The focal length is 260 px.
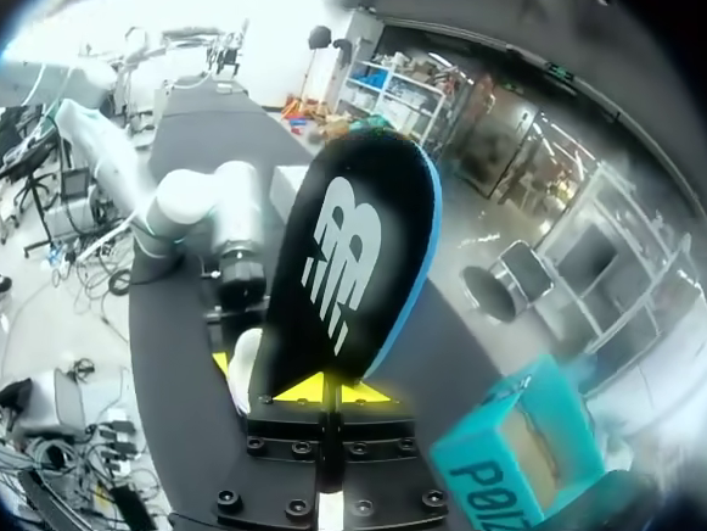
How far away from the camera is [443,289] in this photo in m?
2.03

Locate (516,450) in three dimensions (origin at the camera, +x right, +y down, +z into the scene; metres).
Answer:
(0.373, 0.396, 0.370)

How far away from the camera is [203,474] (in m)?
0.21

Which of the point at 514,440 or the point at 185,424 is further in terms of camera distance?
the point at 514,440

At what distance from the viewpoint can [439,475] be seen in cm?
31.4

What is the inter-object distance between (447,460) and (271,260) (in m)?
0.52

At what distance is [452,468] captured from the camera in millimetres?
296

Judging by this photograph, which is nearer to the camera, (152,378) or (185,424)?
(185,424)

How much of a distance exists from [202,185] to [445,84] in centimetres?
348.7

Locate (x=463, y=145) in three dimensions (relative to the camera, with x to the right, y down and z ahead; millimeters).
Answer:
(1763, -1919, 3523)

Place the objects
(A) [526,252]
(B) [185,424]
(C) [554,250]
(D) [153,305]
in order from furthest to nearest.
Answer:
(C) [554,250] → (A) [526,252] → (D) [153,305] → (B) [185,424]

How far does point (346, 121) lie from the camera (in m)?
3.25

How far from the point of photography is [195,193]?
35.3 centimetres

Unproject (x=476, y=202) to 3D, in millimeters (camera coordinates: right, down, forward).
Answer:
(2233, -1150, 4193)

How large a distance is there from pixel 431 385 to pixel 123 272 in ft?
5.46

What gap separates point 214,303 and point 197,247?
0.19 m

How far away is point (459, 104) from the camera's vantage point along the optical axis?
2.70m

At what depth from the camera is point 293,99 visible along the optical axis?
13.425ft

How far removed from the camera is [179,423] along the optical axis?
25.0 cm

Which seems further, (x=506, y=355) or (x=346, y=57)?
(x=346, y=57)

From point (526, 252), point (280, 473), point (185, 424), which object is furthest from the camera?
point (526, 252)

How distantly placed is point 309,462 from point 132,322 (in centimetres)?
45.3

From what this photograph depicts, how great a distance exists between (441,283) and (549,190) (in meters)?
3.96
